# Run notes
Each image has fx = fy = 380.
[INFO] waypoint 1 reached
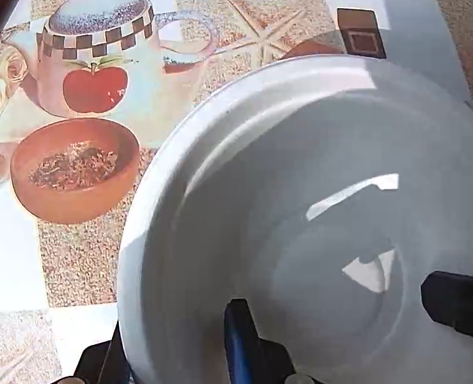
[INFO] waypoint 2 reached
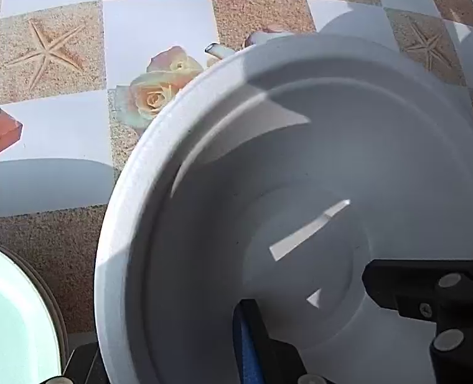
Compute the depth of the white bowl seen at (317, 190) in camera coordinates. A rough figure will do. 14 centimetres.
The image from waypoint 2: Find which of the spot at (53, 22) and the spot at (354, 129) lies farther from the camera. The spot at (53, 22).
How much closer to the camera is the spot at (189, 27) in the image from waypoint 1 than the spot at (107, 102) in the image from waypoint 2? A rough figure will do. 4 centimetres.
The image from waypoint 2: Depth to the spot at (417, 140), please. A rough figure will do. 14 centimetres.
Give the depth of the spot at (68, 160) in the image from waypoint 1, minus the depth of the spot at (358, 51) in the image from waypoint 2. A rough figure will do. 2 centimetres.
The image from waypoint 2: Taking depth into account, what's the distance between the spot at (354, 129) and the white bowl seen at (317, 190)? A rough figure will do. 3 centimetres.
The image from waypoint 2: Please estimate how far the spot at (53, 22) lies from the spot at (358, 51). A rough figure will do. 17 centimetres.
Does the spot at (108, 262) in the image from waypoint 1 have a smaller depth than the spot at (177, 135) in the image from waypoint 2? No.
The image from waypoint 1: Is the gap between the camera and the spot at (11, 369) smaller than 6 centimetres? No.
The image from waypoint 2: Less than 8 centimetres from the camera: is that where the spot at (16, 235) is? No.
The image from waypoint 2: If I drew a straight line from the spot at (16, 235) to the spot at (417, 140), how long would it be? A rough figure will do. 19 centimetres.
